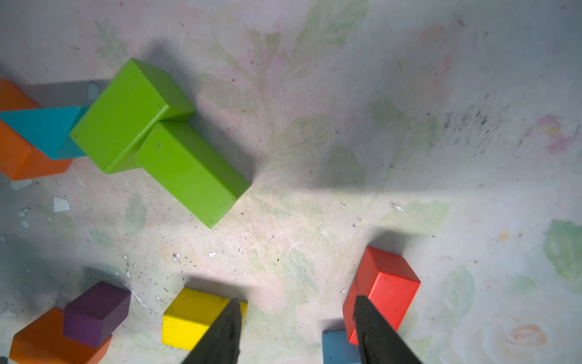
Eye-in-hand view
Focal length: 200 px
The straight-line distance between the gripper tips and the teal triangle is 16.5 centimeters.
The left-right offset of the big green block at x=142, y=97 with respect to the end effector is 8.4 centimeters to the left.
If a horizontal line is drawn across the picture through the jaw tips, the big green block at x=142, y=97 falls above it.
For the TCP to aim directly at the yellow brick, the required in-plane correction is 7.8 centimeters to the left and 6.7 centimeters down.
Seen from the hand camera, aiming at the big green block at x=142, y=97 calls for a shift up.
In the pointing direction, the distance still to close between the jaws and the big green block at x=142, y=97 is 5.8 centimeters.
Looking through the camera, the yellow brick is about 16.3 centimeters away.
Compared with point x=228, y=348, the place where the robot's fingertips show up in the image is higher.
